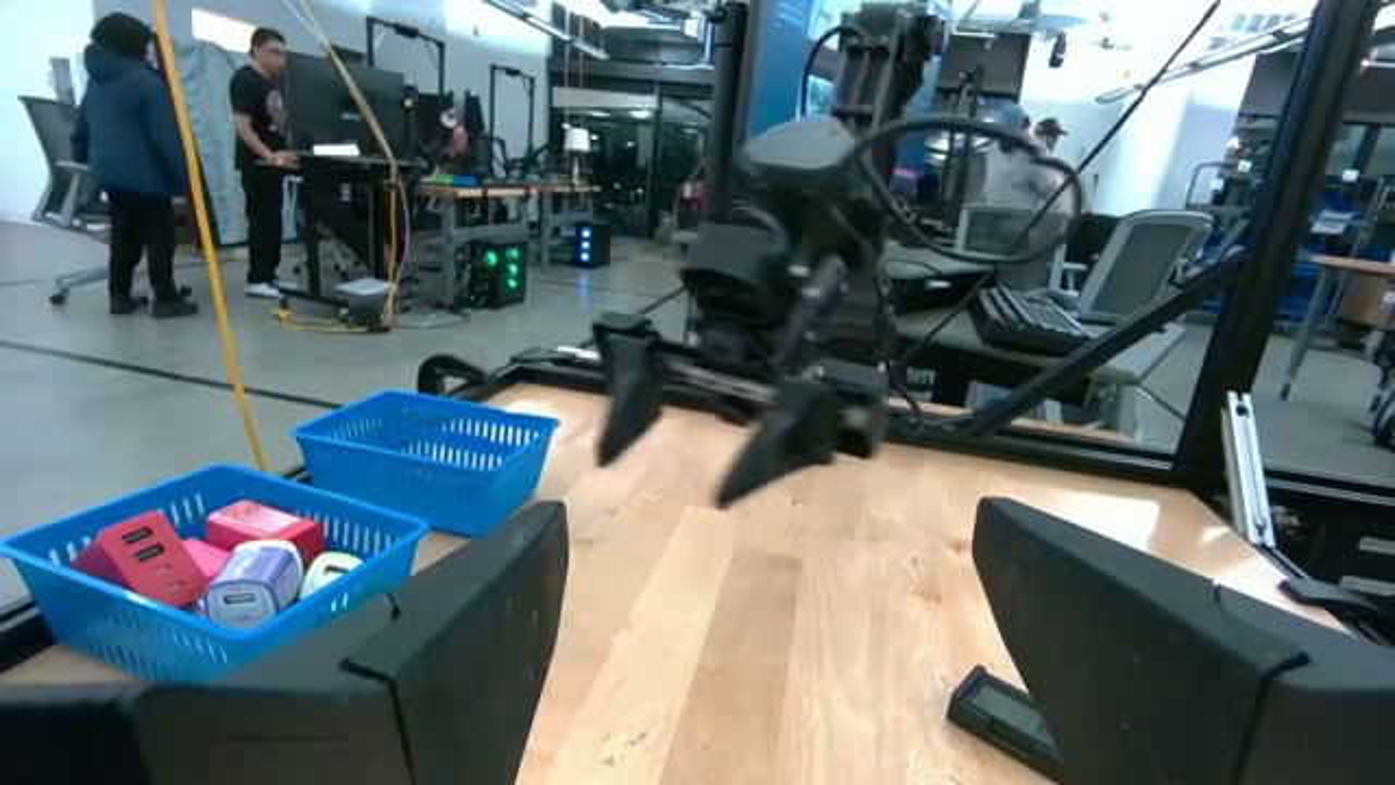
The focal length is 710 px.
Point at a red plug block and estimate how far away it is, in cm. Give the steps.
Location: (245, 522)
Opposite edges: (208, 520), (322, 540)
Span in the image = √((322 − 208)² + (540 − 520)²) = 116 px
True span ≈ 5.8 cm
Depth = focal length × true span ÷ span in the image = 710 × 5.8 ÷ 116 = 35.5 cm
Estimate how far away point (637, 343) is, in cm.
40.9
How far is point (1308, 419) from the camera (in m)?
3.514
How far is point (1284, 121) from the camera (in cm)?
60.9
